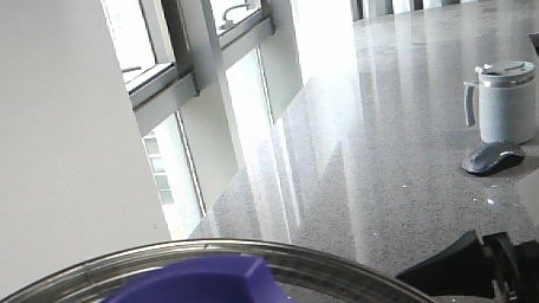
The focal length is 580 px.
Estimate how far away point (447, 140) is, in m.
1.106
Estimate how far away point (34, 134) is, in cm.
62.9
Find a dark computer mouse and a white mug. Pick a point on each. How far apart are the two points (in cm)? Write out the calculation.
Dark computer mouse: at (493, 156), depth ≈ 96.1 cm
White mug: at (504, 85), depth ≈ 97.8 cm
Offset across the image ≈ 12.2 cm
Depth offset = 97.8 − 96.1 = 1.7 cm
Straight-line distance = √(offset across the image² + depth offset²) = √(12.2² + 1.7²) = 12.3 cm
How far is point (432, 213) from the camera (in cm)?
87.1
